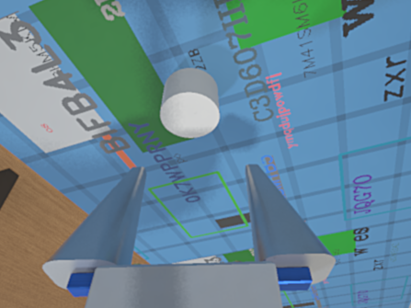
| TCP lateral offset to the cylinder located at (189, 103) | left 0.4 centimeters |
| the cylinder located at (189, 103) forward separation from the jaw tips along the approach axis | 4.3 centimeters |
